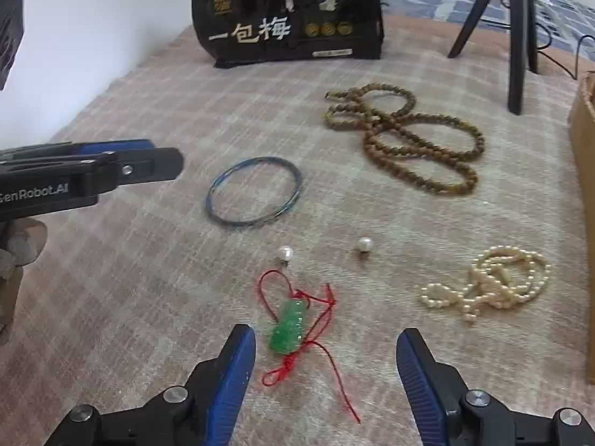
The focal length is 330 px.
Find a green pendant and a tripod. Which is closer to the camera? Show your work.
Green pendant: pixel (287, 336), depth ~ 16.3 cm
Tripod: pixel (522, 36), depth ~ 23.3 cm
Depths: 16.3 < 23.3
Answer: green pendant
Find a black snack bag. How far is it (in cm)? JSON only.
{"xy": [299, 4], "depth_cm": 31.3}
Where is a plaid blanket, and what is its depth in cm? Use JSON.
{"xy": [137, 290], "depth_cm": 19.7}
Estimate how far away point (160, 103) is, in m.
0.353
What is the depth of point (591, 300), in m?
0.145
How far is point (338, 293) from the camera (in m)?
0.177
